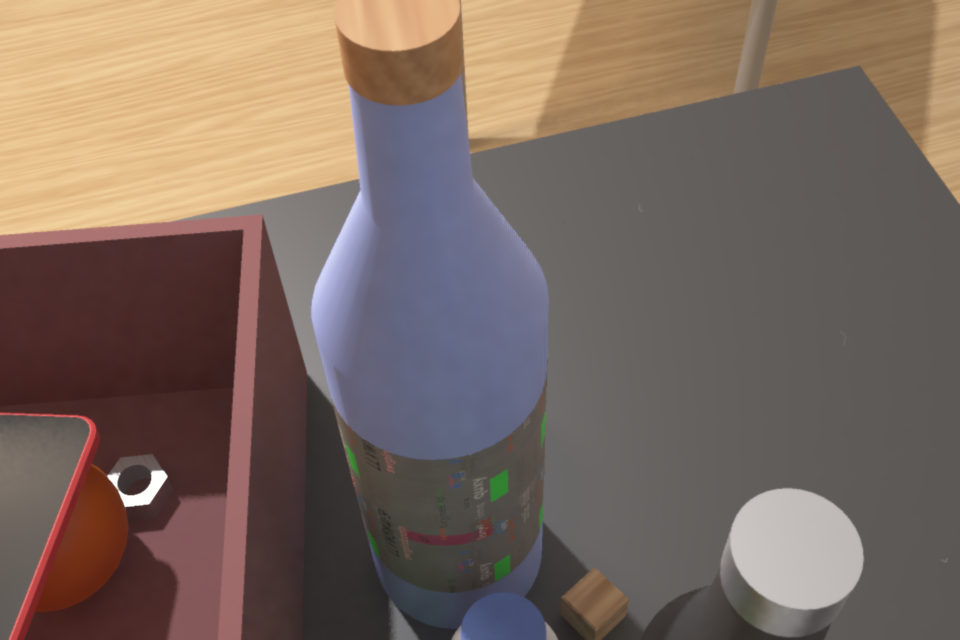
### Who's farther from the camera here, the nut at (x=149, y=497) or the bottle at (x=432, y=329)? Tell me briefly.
The nut, by depth.

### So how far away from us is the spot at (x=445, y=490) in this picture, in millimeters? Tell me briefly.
Maybe 386 mm.

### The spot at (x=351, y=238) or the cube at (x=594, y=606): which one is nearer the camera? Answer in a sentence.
The spot at (x=351, y=238) is nearer.

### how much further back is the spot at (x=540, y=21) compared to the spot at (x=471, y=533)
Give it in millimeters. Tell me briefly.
About 1363 mm.

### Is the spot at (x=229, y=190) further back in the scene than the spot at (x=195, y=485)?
Yes

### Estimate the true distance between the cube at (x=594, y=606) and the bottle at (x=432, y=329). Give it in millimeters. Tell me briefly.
197 mm or so.

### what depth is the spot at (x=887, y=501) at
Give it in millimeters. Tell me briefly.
518 mm or so.

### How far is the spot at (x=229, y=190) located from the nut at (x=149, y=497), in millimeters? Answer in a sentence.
That's roughly 1124 mm.

